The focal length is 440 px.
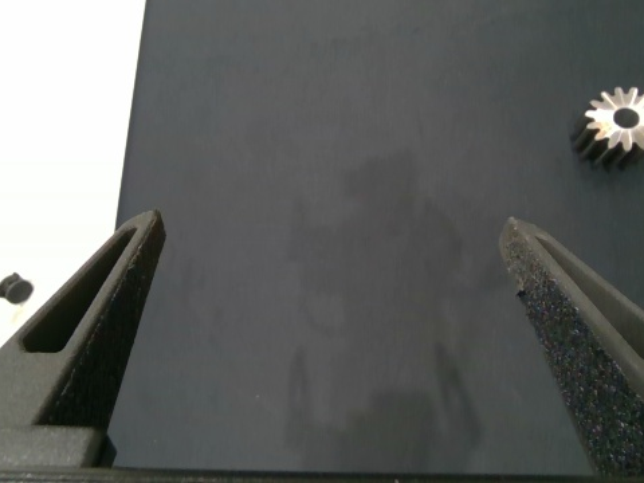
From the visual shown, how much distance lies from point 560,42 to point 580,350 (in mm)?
370

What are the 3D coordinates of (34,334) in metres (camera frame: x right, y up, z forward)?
(-0.053, -0.017, 0.076)

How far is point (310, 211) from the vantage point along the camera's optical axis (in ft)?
1.217

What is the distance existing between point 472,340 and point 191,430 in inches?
8.91

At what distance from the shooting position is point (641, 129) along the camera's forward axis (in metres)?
0.311

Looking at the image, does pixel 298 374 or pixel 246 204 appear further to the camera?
pixel 246 204

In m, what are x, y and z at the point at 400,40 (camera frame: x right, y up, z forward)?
(0.071, 0.184, 0.402)

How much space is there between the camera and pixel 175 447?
0.334 meters

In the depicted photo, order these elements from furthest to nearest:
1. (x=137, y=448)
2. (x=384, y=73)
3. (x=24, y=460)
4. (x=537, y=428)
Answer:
1. (x=384, y=73)
2. (x=137, y=448)
3. (x=537, y=428)
4. (x=24, y=460)

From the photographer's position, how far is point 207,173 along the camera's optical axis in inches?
15.67

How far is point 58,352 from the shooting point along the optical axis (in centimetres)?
8.0

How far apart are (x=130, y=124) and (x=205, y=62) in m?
0.099

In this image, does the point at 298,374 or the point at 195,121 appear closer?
the point at 298,374

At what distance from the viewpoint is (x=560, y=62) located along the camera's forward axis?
1.211ft

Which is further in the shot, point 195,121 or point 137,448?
point 195,121

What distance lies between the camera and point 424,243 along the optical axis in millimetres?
347

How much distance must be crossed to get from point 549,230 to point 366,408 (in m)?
0.189

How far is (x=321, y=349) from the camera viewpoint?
1.107 feet

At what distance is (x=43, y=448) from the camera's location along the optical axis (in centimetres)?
5.8

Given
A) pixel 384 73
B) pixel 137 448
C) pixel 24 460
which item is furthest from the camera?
pixel 384 73

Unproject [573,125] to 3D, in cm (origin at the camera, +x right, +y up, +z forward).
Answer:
(19.7, 9.1, 35.2)

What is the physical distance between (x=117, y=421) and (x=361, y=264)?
0.782ft

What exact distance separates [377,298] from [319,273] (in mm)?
50
